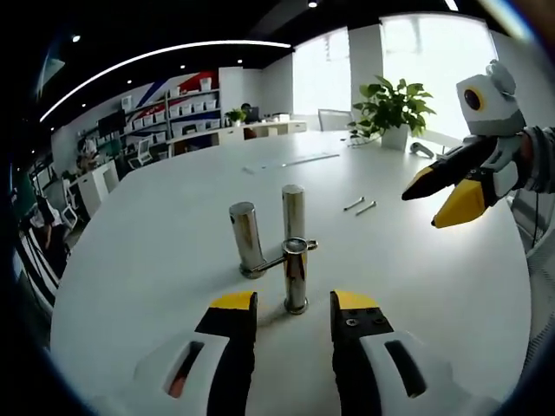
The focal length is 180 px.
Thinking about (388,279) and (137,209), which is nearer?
(388,279)

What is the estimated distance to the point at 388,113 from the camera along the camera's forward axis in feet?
2.092

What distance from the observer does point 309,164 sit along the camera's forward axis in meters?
0.456

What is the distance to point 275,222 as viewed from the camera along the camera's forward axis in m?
0.230

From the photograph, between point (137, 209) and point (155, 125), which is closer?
point (137, 209)

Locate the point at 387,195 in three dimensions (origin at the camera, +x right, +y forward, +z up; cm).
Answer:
(17.1, 28.8, 2.8)

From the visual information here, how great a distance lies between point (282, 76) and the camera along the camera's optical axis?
3.949 m

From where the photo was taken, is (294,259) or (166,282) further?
(166,282)

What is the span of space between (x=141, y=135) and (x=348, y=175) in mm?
5230

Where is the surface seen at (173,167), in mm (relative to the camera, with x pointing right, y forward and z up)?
(-403, 538, 153)

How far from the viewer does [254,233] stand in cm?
13.7

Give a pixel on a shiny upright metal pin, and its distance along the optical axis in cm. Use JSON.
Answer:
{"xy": [295, 277], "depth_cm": 10.1}

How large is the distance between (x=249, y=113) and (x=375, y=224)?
3.798 m

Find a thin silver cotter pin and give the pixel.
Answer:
(275, 262)

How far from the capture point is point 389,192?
0.976 ft

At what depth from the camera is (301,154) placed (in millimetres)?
552

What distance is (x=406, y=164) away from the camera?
1.590 ft

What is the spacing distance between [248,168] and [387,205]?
323 millimetres

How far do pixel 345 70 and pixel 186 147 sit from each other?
3755mm
